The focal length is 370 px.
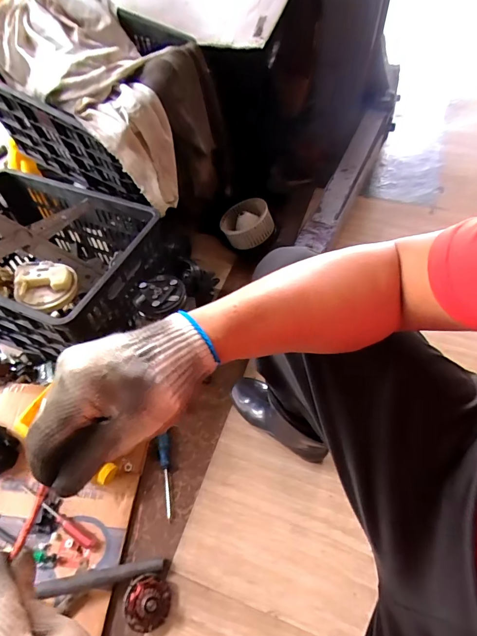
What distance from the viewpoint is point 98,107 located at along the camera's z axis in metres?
0.789

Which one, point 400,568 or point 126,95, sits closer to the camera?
point 400,568

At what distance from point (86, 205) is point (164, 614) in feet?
2.778

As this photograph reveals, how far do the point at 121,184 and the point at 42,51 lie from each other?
1.024 ft

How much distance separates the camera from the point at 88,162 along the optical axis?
0.920m

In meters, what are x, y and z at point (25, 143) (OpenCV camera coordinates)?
(-0.589, -0.480, 1.022)

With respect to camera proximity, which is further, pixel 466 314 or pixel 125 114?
pixel 125 114

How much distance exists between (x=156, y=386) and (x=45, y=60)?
36.34 inches

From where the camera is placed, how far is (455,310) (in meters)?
0.289

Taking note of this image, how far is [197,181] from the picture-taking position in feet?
3.301

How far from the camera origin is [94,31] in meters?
0.833

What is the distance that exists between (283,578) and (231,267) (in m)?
0.784

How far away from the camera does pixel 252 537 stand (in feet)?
2.323

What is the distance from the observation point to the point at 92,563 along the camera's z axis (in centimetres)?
68.2

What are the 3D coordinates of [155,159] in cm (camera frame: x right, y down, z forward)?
(-18.6, -35.6, 82.9)

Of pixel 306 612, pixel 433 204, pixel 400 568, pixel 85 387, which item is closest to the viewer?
pixel 85 387

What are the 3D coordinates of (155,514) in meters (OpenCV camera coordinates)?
(-0.164, 0.391, 0.736)

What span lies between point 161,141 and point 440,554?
0.846 metres

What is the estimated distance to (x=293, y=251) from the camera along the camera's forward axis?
1.512ft

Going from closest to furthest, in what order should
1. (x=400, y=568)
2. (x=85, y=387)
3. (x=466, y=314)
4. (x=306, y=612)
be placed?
(x=85, y=387)
(x=466, y=314)
(x=400, y=568)
(x=306, y=612)

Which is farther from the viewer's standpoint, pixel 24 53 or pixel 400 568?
pixel 24 53

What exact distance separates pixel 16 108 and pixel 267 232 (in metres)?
0.676

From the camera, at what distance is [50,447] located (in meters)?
0.216
